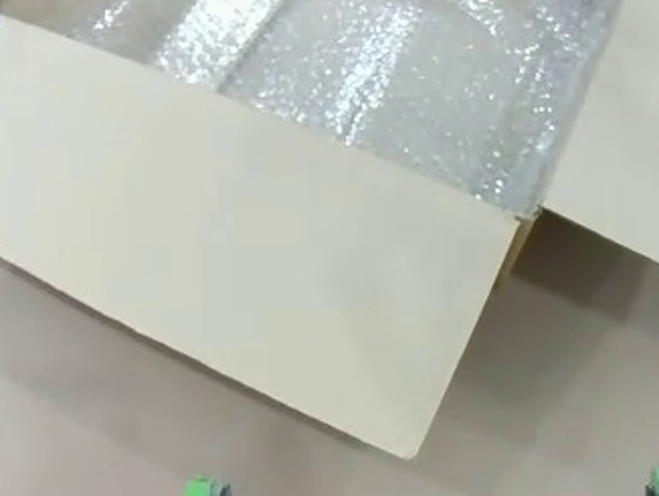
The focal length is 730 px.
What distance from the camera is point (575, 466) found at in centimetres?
38.7

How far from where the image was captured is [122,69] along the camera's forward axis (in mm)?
393

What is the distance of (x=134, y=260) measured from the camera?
14.44 inches

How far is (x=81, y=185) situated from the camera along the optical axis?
14.99 inches

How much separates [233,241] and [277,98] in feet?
0.530

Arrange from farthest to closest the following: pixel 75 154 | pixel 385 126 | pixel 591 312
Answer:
pixel 385 126 > pixel 591 312 > pixel 75 154

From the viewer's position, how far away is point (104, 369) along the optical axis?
42.2 centimetres

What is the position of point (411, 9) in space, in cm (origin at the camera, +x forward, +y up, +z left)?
(51.6, 17.5, -5.7)

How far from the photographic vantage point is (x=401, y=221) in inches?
13.81

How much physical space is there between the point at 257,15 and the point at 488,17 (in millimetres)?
168

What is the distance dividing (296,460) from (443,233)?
0.504ft

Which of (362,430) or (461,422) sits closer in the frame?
(362,430)

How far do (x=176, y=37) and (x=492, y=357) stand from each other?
0.312m

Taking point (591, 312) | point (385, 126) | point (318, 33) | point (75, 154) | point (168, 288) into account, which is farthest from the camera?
point (318, 33)

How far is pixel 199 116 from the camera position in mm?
379

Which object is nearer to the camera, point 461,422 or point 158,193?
point 158,193

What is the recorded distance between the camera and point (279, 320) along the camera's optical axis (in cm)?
35.0

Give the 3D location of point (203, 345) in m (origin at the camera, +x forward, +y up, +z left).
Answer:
(0.353, -0.047, 0.062)

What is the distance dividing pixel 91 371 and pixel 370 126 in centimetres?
23.4

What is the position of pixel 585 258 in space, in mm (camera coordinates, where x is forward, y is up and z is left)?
(441, -6, -160)

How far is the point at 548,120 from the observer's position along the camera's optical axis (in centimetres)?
46.3

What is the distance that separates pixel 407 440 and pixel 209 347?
0.105m

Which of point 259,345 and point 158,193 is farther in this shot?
point 158,193
